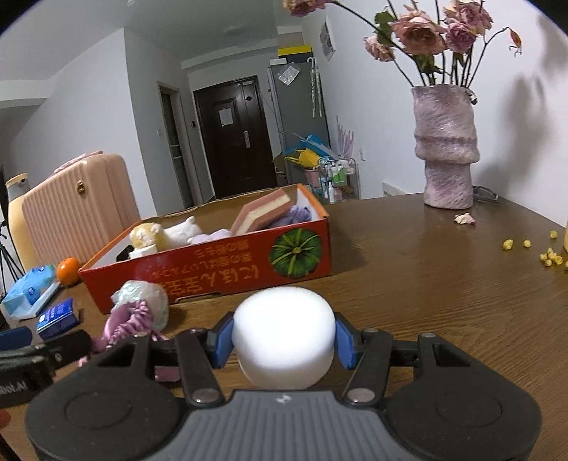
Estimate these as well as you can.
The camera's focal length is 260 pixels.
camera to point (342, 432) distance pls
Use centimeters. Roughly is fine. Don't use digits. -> Four centimetres
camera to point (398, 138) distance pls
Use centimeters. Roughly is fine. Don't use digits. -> One hundred seven centimetres
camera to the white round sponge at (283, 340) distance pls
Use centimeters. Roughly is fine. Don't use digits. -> Eleven centimetres
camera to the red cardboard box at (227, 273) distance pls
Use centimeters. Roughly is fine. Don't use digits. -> Twenty-nine centimetres
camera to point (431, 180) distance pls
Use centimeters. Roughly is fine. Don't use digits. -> Forty-four centimetres
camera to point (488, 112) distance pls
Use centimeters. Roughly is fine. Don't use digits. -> Forty-three centimetres
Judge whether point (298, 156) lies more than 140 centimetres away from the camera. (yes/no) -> Yes
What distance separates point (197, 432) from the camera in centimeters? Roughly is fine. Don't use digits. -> Four centimetres
